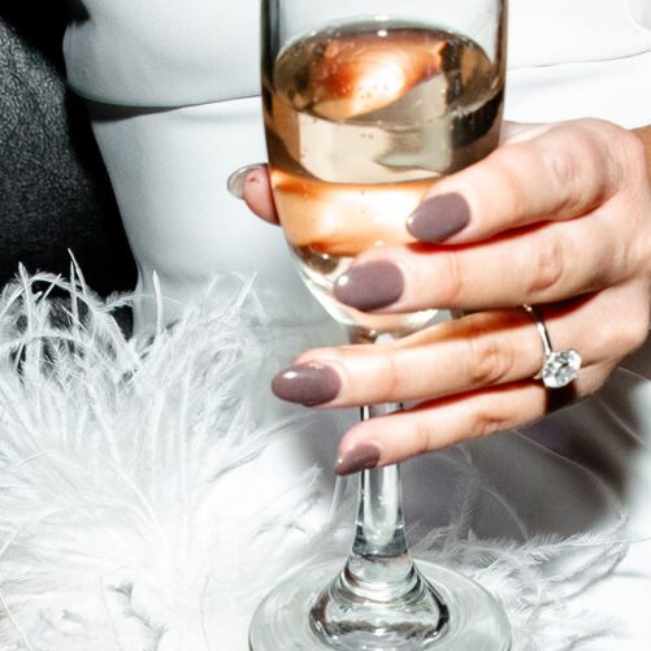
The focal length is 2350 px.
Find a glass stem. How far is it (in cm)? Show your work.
Location: (378, 523)
Endpoints: (368, 330), (383, 602)
Size in the image = √((383 − 368)² + (602 − 330)²) = 272 px
Real size ≈ 6.2 cm
Distance = focal length × real size / size in the image = 2350 × 6.2 / 272 = 53.6 cm
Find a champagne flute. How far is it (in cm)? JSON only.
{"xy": [356, 187], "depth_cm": 45.0}
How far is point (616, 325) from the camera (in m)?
0.52
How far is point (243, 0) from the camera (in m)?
0.67
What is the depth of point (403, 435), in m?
0.49
